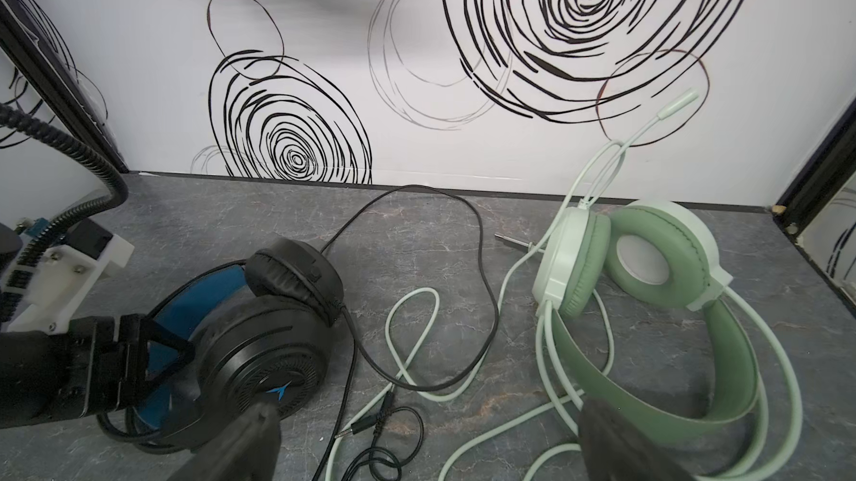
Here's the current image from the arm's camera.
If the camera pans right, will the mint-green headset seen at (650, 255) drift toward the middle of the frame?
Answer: yes
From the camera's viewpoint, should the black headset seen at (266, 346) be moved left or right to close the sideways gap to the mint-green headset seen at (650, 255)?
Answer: right
